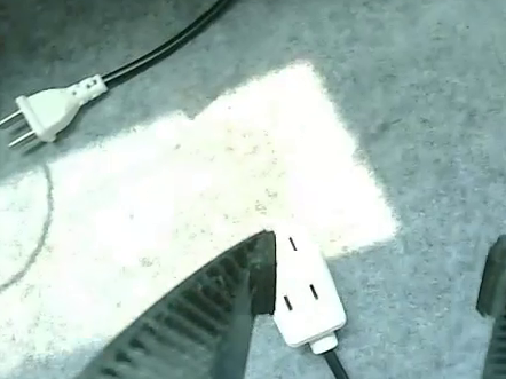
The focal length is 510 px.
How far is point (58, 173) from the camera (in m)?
0.25
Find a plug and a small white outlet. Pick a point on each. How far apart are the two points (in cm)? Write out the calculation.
Plug: at (41, 113), depth ~ 24.4 cm
Small white outlet: at (307, 292), depth ~ 22.5 cm
Difference in the image plane ~ 14.8 cm
Depth difference = 24.4 - 22.5 = 1.9 cm
Straight-line distance = sqrt(difference in the image plane**2 + depth difference**2) = sqrt(14.8**2 + 1.9**2) = 14.9 cm
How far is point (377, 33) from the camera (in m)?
0.26
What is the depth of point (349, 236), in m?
0.24
